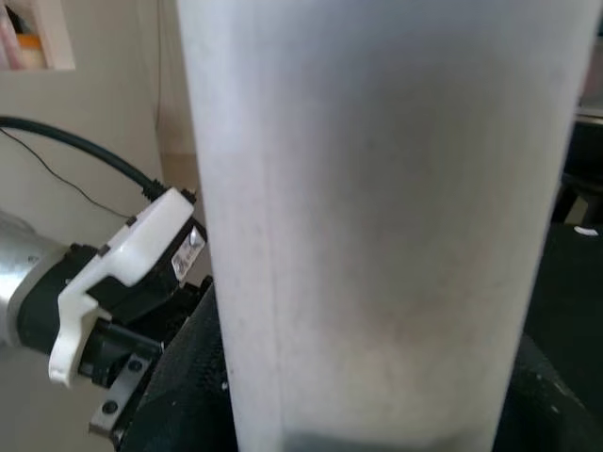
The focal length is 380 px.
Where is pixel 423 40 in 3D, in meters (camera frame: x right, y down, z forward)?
(0.013, -0.019, 0.040)

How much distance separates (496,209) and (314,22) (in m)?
0.030

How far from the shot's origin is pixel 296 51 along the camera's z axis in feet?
0.135

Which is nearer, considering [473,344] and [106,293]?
[473,344]

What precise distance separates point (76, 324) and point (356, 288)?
163 mm

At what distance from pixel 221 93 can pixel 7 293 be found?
189 mm

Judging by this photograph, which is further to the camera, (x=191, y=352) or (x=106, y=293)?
(x=106, y=293)

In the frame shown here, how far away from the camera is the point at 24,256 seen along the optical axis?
18.4cm

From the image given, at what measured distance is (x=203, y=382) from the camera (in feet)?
0.198

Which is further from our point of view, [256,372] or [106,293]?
[106,293]

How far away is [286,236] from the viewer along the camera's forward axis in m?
0.049

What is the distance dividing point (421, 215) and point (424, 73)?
0.053 ft

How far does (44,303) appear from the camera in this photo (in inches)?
7.17

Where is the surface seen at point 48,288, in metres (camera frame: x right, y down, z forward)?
(-0.123, 0.033, 0.184)

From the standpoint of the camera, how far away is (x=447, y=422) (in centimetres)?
5.6

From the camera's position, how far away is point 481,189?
0.045m

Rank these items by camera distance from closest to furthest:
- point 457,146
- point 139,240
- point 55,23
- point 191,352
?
point 457,146, point 191,352, point 139,240, point 55,23

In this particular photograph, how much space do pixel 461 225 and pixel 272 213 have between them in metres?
0.023

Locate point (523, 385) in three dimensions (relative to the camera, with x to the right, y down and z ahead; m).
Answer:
(0.037, 0.027, 0.063)

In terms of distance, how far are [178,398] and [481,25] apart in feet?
0.208

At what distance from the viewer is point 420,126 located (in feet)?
0.140

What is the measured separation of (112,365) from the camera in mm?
173

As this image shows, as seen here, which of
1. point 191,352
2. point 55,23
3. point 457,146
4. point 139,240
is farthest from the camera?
point 55,23
